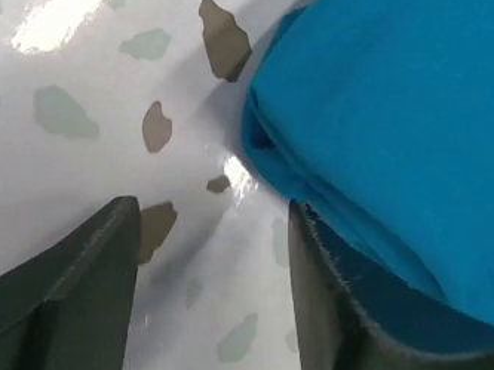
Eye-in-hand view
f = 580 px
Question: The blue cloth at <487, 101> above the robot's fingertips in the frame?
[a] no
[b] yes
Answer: b

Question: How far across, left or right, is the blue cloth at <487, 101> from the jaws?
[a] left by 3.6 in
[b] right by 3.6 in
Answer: b

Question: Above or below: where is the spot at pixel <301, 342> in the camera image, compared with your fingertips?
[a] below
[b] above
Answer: a

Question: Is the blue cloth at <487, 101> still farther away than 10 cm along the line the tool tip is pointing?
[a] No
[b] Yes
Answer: a

